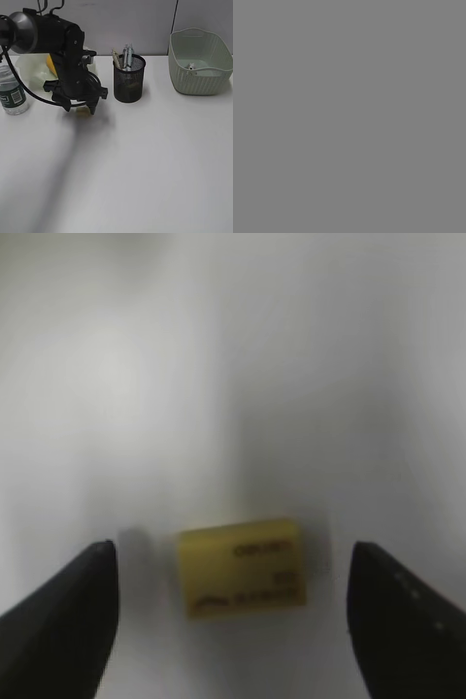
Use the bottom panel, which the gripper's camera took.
> Width of the eraser at (x=243, y=566) greater than 0.36 in? (yes/no)
Yes
> Length of the eraser at (x=243, y=566), in inches?
Approximately 1.3 in
> Estimate how far from the lens the eraser at (x=243, y=566) is. In inches, please.
Approximately 4.8 in
